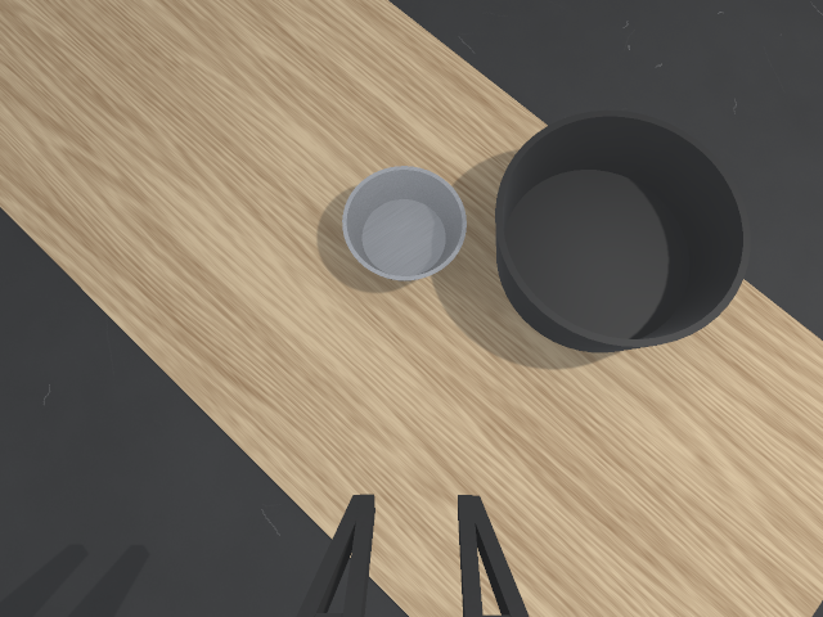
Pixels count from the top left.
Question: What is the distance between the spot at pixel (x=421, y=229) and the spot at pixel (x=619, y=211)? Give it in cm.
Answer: 9.3 cm

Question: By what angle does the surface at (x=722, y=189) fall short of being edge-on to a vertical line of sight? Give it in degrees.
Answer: 11°

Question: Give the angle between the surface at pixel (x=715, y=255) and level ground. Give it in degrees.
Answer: 81°

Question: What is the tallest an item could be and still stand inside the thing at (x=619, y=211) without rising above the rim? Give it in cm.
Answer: 3.5 cm

